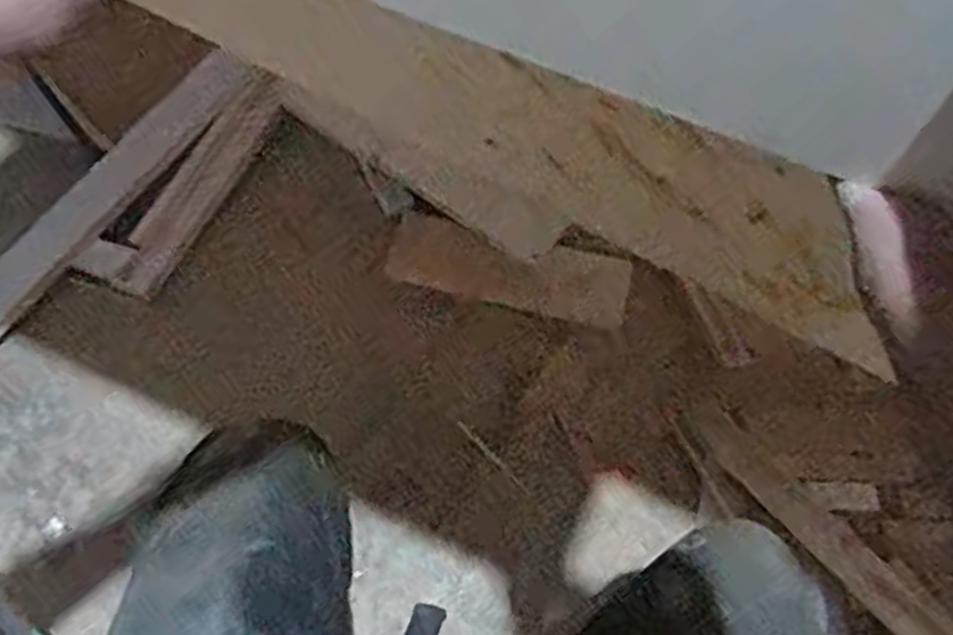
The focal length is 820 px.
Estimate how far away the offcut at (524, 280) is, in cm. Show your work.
Opposite edges: (388, 246), (628, 300)
True size ≈ 30.7 cm
Size in the image = sqrt((628 - 388)^2 + (300 - 246)^2) = 246 px
Depth = focal length * true size / size in the image = 820 * 30.7 / 246 = 102.3 cm
